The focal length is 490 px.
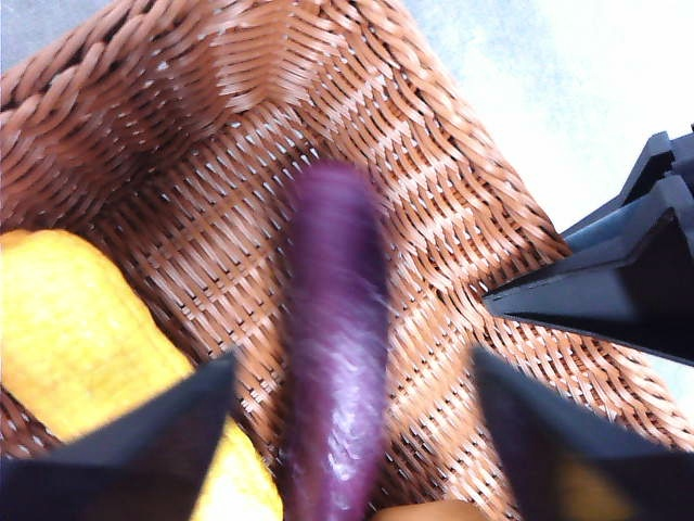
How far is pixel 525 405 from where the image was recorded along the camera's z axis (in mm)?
87

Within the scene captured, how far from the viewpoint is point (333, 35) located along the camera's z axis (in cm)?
19.8

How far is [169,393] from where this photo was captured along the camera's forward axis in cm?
9.0

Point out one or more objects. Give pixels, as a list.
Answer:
- blurred dark purple vegetable (335, 326)

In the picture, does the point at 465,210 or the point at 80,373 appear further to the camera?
the point at 465,210

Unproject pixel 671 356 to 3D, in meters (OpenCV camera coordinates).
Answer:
(0.103, 0.031, 0.162)

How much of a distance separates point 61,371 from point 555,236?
0.20m

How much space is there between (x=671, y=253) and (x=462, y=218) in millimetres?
83

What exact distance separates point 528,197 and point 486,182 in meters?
0.02

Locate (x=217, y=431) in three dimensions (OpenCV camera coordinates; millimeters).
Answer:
(-28, 35, 101)

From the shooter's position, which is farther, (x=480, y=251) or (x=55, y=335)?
(x=480, y=251)

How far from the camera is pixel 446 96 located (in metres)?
0.20

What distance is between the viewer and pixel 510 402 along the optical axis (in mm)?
92

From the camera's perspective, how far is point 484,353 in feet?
0.35

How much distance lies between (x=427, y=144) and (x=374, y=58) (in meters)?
0.04

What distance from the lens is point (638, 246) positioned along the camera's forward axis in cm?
15.8

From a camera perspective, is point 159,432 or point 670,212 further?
point 670,212

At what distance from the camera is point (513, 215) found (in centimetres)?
20.7
